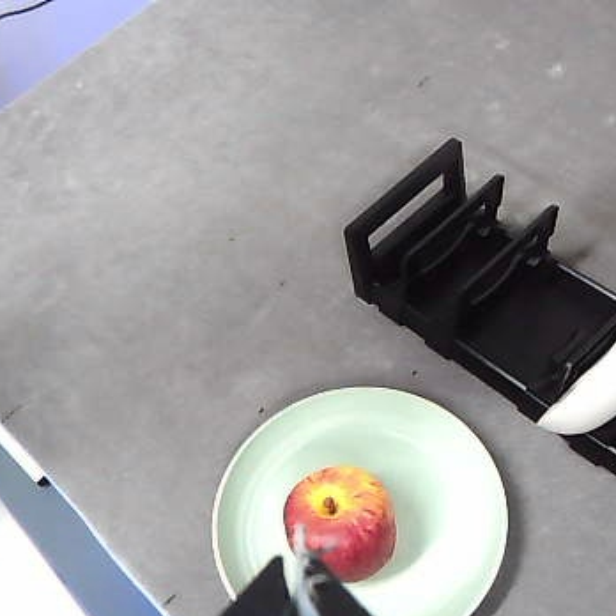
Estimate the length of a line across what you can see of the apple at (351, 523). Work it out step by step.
Actual size ≈ 7.4 cm
Opposite edges: (295, 488), (392, 549)
Apparent size = √((392 − 295)² + (549 − 488)²) = 115 px
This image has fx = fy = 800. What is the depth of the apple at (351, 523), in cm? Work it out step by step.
Depth = focal length × actual size / apparent size = 800 × 7.4 / 115 = 51.5 cm
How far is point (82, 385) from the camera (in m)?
0.664
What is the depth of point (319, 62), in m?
0.813
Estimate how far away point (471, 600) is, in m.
0.505
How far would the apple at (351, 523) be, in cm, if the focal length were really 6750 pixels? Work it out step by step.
Depth = focal length × actual size / apparent size = 6750 × 7.4 / 115 = 434.3 cm
